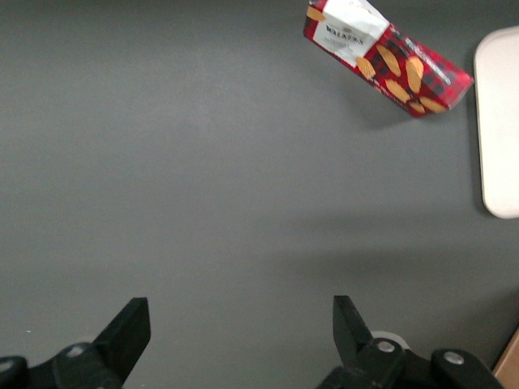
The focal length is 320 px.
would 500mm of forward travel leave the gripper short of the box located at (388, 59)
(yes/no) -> no
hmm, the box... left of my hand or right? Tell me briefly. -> Right, judging by the image.
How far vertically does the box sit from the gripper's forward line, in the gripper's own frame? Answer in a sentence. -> Nudge it 186mm up.
